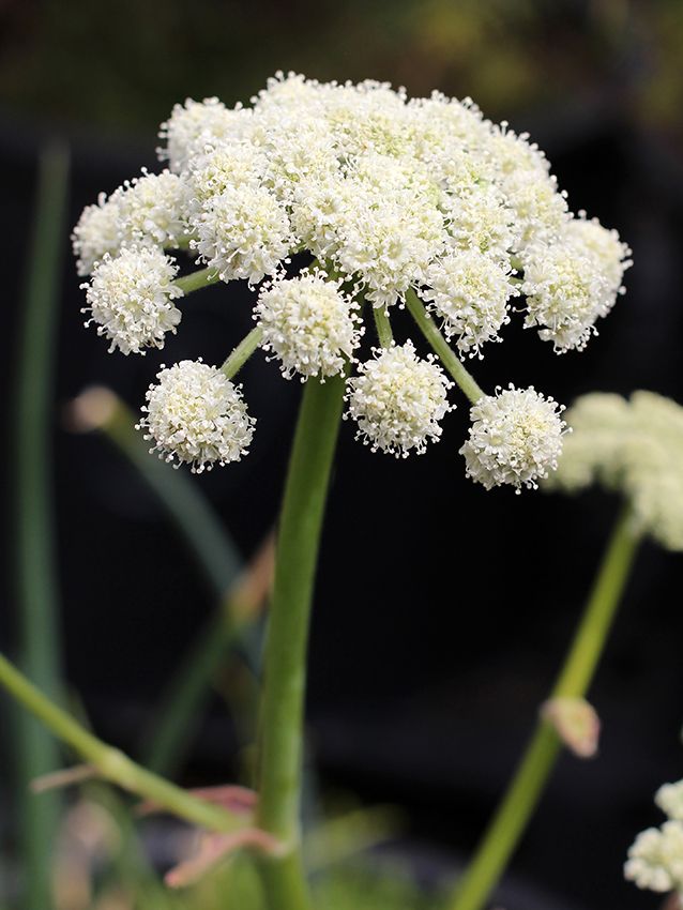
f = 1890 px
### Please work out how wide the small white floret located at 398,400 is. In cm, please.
about 1.3 cm

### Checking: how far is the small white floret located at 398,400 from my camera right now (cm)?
about 21.9 cm

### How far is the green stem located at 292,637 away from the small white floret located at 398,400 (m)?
about 0.044 m

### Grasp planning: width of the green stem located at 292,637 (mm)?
about 5 mm

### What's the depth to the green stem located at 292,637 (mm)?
about 248 mm

